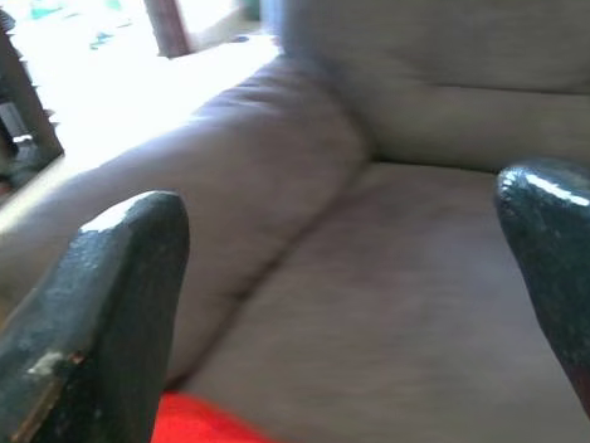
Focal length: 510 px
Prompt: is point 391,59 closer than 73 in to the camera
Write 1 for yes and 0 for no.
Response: 1

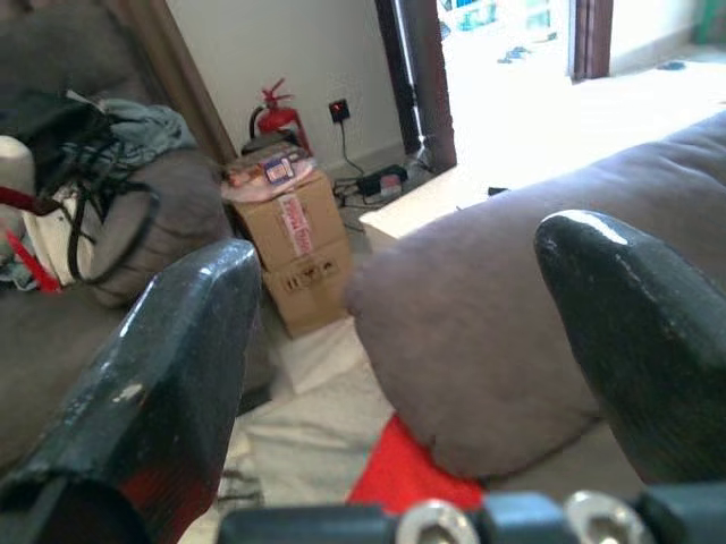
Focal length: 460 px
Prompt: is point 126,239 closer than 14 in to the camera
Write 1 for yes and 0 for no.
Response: 0

